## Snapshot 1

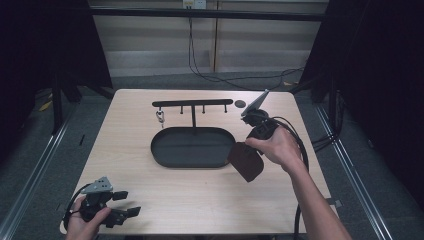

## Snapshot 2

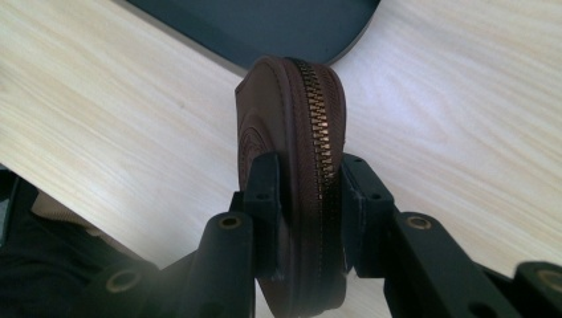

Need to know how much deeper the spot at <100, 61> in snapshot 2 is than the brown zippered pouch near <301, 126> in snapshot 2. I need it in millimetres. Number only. 164
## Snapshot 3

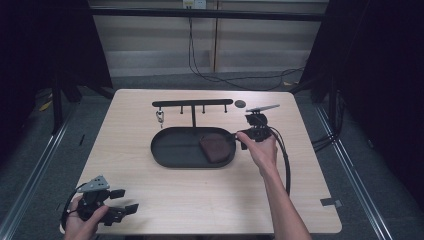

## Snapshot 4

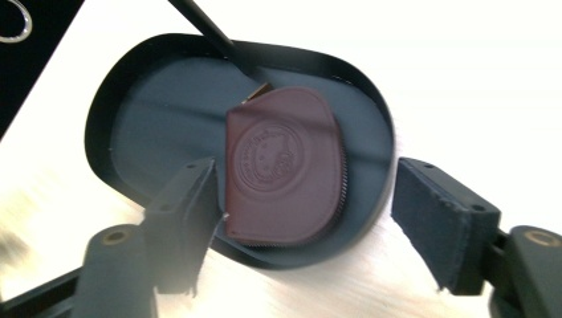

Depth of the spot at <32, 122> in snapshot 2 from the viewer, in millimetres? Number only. 278
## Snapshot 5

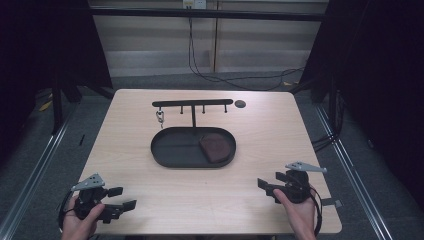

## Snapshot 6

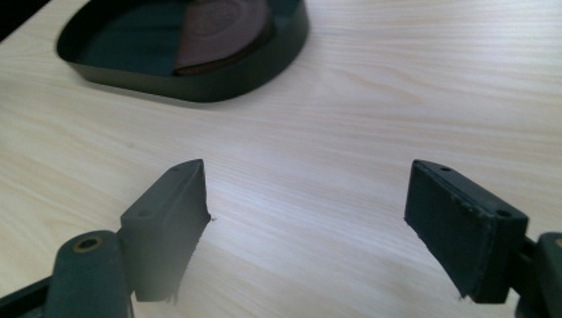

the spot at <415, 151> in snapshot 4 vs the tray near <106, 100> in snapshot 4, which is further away tray near <106, 100> in snapshot 4
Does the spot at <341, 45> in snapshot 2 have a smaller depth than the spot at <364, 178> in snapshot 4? no
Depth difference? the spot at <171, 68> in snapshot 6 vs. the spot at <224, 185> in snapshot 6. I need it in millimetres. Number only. 87
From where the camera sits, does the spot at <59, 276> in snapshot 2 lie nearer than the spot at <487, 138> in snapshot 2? no
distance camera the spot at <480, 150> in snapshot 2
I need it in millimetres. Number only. 223
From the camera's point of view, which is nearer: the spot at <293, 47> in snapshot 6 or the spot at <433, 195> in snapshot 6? spot at <433, 195> in snapshot 6
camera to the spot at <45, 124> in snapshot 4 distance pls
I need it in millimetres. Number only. 370
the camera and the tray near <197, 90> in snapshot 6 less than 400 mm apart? yes
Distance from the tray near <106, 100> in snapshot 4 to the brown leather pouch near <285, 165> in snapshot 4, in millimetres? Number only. 229
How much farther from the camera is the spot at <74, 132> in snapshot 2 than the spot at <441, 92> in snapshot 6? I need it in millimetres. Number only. 88
